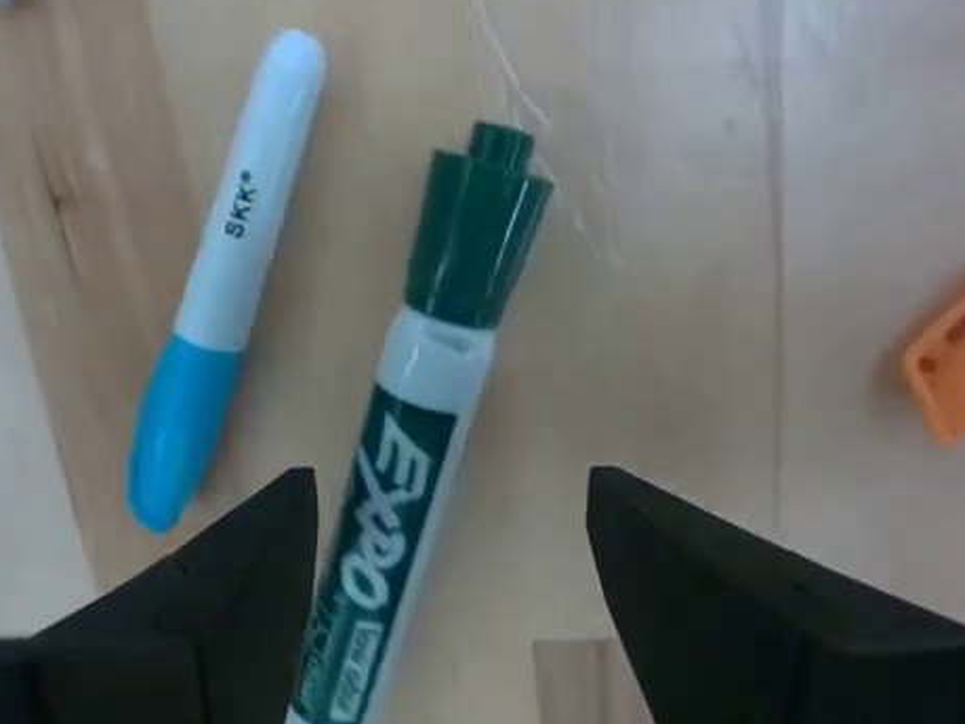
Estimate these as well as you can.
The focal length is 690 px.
**If this photo were rotated a quarter turn counterclockwise, would the green-capped marker at pixel (484, 200) end up above or below the blue marker at pixel (190, 390)?**
above

**If the blue marker at pixel (190, 390) tows the green-capped marker at pixel (484, 200) behind it, which way is the pair heading in the image, right or left?**
left

